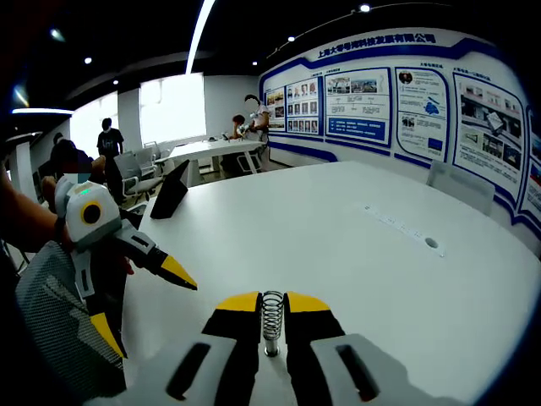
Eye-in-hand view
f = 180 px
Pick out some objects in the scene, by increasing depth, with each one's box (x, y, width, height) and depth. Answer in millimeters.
1. gray mesh chair: [114, 152, 49, 48], 1708 mm
2. white table: [156, 139, 108, 48], 1749 mm
3. gray mesh chair: [143, 141, 21, 18], 3285 mm

